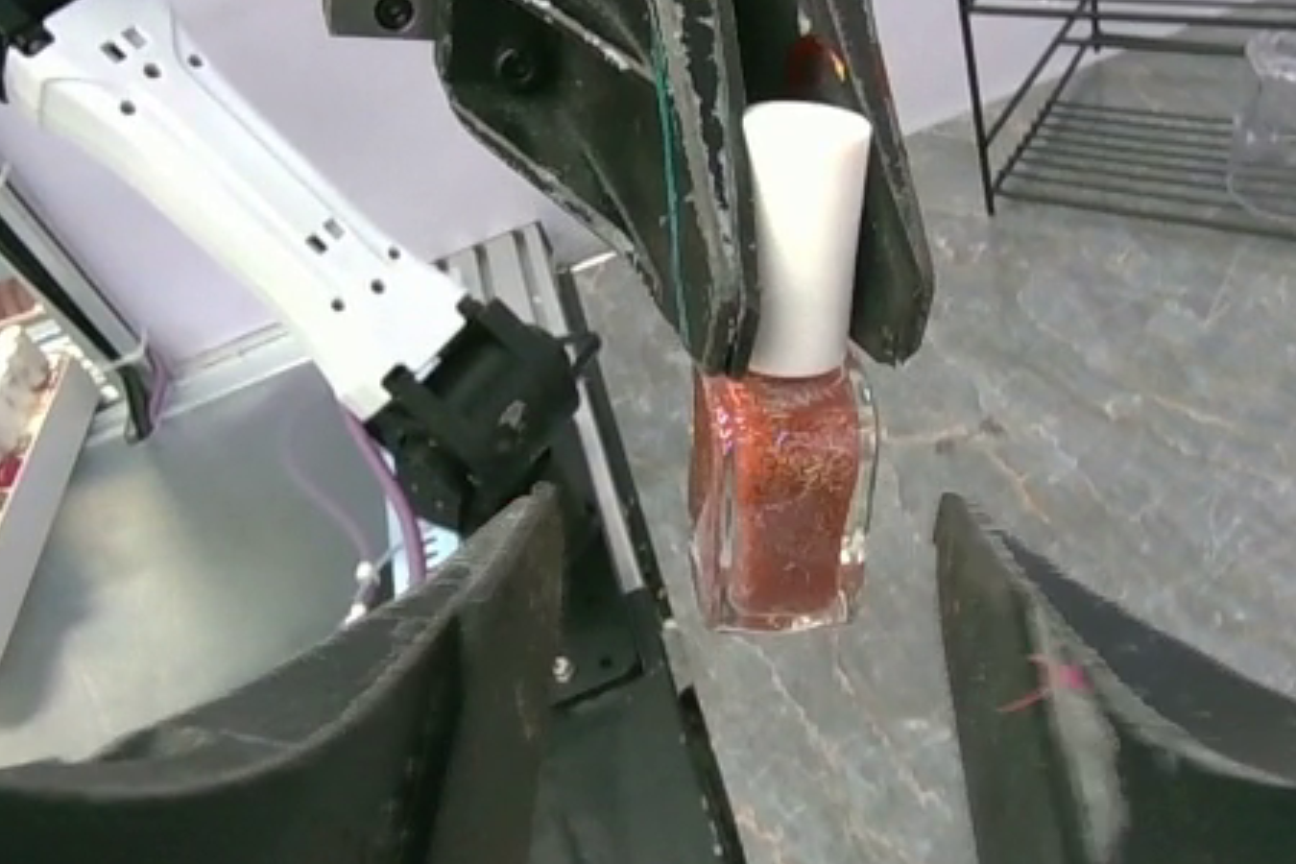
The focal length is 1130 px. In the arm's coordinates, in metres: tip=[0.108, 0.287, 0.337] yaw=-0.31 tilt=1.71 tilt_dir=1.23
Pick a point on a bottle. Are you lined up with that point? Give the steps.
Bottle: pixel (781, 459)
Where the gripper would land if it went straight down: (752, 525)
Offset right in the image ≈ 0.008 m
Offset up in the image ≈ -0.010 m (as if seen from straight overhead; perspective puts the point's pixel above the landing spot)
Image right, in the arm's axes = (cos(yaw), sin(yaw)) = (cos(-0.31), sin(-0.31)) = (0.952, -0.305)
Image up, in the arm's axes = (-sin(yaw), cos(yaw)) = (0.305, 0.952)
Move = offset right · image right + offset up · image up = 0.008 · (0.952, -0.305) + (-0.010) · (0.305, 0.952) = (0.005, -0.012) m
Target = tip + move = (0.108, 0.287) + (0.005, -0.012) = (0.113, 0.275) m
Distance to move = √(0.005² + (-0.012)²) = 0.013 m
Lined up (within 0.02 m)? 0.013 < 0.02, so yes
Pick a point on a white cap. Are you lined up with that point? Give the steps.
White cap: pixel (807, 148)
Where the gripper would land if it went straight down: (752, 525)
Offset right in the image ≈ 0.018 m
Offset up in the image ≈ 0.012 m
Image right, in the arm's axes = (cos(yaw), sin(yaw)) = (cos(-0.31), sin(-0.31)) = (0.952, -0.305)
Image up, in the arm's axes = (-sin(yaw), cos(yaw)) = (0.305, 0.952)
Move = offset right · image right + offset up · image up = 0.018 · (0.952, -0.305) + 0.012 · (0.305, 0.952) = (0.021, 0.006) m
Target = tip + move = (0.108, 0.287) + (0.021, 0.006) = (0.129, 0.293) m
Distance to move = √(0.021² + 0.006²) = 0.022 m
Lined up (within 0.02 m)? 0.022 ≥ 0.02, so no
